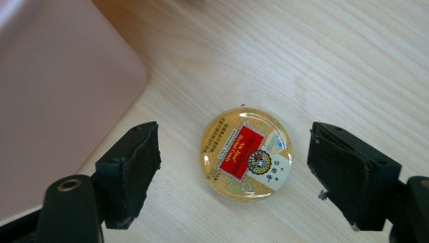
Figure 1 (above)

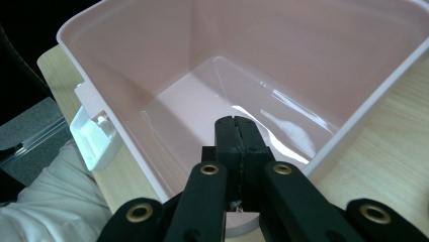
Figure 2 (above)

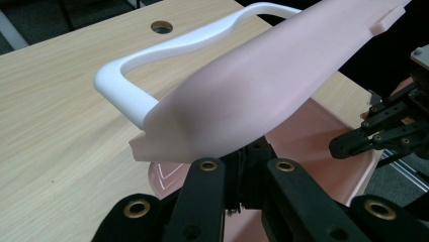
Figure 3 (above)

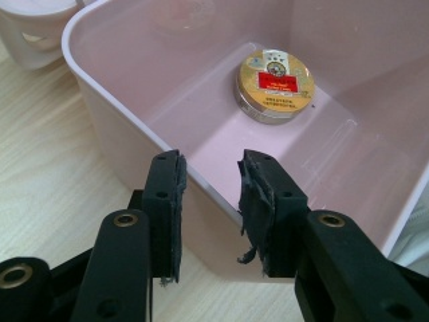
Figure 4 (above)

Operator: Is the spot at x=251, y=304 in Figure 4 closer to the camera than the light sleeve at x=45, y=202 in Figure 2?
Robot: yes
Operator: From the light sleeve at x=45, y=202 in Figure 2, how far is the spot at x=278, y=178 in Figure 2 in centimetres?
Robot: roughly 38.5 cm
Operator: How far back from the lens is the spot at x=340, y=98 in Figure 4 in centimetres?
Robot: roughly 29.9 cm
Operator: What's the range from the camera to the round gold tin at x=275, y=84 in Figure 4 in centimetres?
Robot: roughly 26.5 cm
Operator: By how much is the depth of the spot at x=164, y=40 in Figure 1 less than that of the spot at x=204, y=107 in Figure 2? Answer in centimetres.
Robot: 6.9 cm
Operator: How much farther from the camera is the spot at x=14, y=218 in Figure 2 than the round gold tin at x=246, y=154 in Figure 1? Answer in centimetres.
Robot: 12.6 cm
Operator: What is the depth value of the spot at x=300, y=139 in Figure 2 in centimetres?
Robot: roughly 21.6 cm
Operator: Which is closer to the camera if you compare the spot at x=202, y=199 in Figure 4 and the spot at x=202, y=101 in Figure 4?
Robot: the spot at x=202, y=199 in Figure 4
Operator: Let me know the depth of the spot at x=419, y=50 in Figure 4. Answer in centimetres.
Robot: roughly 23.0 cm
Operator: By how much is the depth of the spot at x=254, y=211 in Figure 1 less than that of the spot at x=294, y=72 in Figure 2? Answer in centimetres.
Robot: 3.9 cm
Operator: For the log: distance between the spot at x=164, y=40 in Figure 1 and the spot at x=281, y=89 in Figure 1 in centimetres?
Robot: roughly 11.2 cm
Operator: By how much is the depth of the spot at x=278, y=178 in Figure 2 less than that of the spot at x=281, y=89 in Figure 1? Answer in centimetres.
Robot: 12.5 cm
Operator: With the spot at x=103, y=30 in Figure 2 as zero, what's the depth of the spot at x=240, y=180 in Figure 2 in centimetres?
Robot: roughly -12.3 cm
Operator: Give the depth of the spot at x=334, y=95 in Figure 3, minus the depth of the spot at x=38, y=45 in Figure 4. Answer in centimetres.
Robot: 26.0 cm
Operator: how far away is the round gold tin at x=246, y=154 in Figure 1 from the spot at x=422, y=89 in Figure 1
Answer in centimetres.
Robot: roughly 16.5 cm
